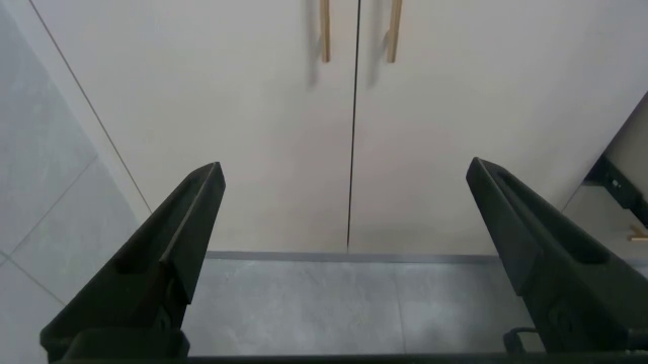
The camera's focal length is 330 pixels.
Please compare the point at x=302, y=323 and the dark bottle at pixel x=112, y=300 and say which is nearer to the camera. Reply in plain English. This image doesn't seem to have a dark bottle in it.
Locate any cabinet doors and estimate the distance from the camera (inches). x=359, y=132, 21.1 inches
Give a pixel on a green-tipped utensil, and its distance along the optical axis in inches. I can't answer that: there isn't a green-tipped utensil in the photo.
